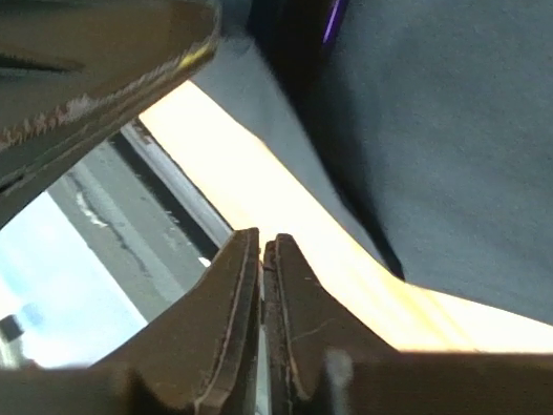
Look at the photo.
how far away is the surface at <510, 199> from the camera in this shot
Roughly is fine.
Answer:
17 centimeters.
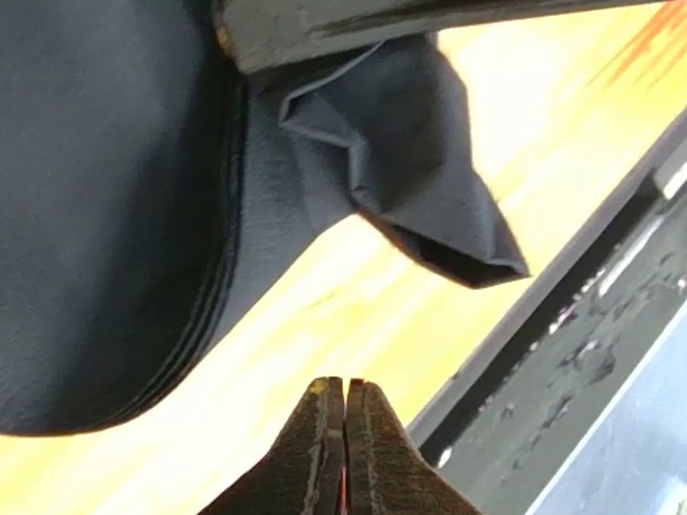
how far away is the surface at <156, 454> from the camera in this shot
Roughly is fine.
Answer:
21 centimeters.
